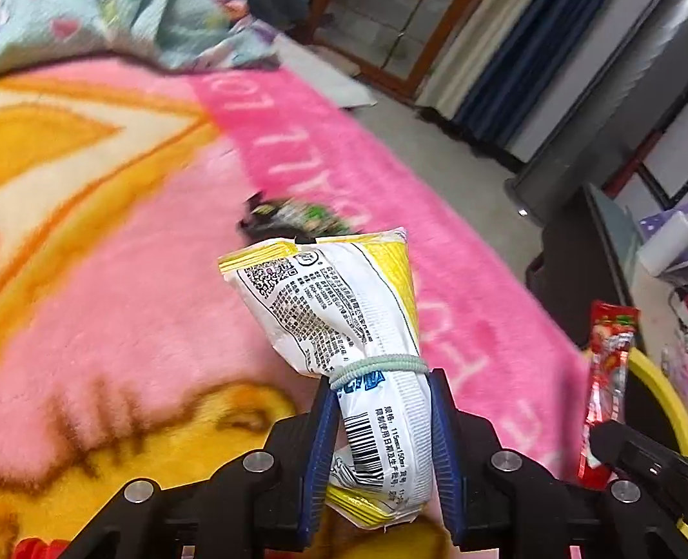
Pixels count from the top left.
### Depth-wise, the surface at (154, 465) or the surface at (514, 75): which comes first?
The surface at (154, 465).

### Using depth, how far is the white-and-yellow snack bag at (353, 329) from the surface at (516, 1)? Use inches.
80.4 in.

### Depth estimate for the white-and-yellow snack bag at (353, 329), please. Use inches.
4.4 in.

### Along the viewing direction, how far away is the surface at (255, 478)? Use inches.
2.7 in.

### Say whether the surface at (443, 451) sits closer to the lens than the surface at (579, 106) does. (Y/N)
Y.

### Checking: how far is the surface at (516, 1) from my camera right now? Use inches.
56.0 in.

